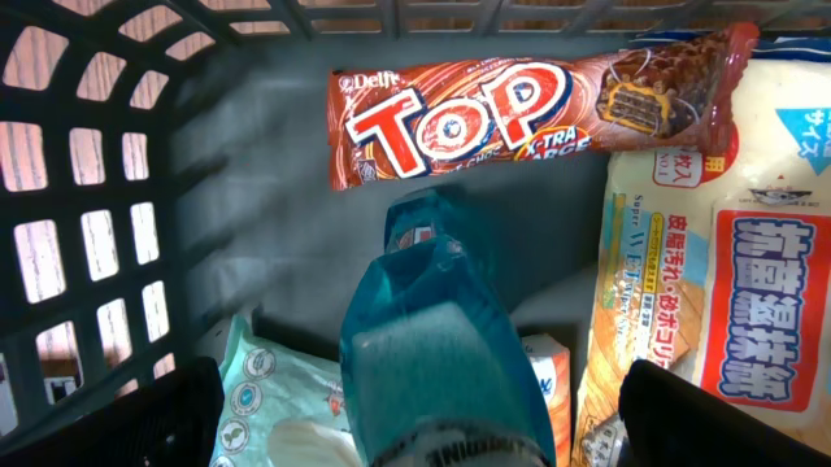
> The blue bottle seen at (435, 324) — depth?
Estimated at 7.3 cm.
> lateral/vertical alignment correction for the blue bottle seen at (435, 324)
0.4 cm right and 2.6 cm up, then it's aligned.
